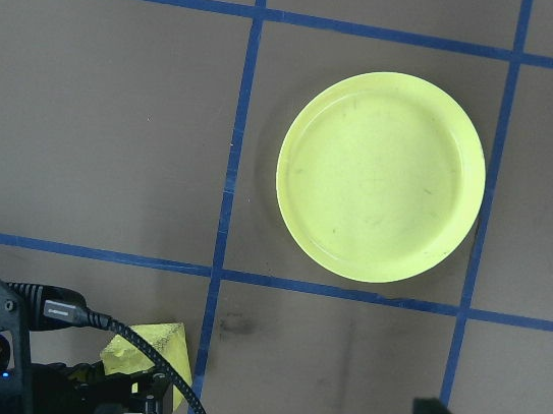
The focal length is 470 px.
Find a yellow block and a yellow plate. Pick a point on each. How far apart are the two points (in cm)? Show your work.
Yellow block: pixel (168, 339), depth ≈ 40.0 cm
Yellow plate: pixel (380, 175), depth ≈ 42.6 cm
Difference in the image plane ≈ 23.6 cm
Depth difference = 42.6 − 40.0 = 2.6 cm
Straight-line distance = √(difference in the image plane² + depth difference²) = √(23.6² + 2.6²) = 23.7 cm
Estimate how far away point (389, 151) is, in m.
0.424
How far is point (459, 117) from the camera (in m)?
0.411
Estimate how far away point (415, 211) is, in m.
0.429
